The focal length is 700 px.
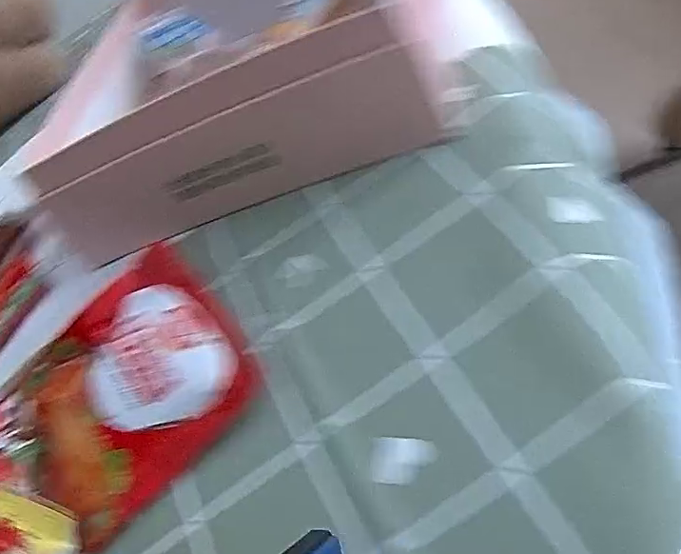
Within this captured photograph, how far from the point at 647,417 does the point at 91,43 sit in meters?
0.66

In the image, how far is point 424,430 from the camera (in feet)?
0.65

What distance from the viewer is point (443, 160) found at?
275 millimetres

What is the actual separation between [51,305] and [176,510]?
171 millimetres

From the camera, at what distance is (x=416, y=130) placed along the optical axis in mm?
280

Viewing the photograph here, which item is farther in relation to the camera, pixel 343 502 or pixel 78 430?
pixel 78 430

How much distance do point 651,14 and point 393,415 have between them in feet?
2.79

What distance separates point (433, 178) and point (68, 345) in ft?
0.52

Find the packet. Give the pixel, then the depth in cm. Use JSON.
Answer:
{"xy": [19, 544], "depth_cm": 19.5}

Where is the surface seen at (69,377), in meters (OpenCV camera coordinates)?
(-0.108, 0.035, 0.265)

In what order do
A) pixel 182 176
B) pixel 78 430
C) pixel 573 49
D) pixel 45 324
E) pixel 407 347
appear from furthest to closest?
pixel 573 49 > pixel 45 324 > pixel 182 176 > pixel 78 430 > pixel 407 347

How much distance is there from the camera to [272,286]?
27.2cm

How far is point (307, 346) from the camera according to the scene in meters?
0.24

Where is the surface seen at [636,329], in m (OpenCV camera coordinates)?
(0.088, 0.015, 0.200)

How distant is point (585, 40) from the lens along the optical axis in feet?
2.86

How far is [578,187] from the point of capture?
251 mm

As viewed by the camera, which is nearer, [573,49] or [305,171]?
[305,171]

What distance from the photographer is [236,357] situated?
24.4 centimetres
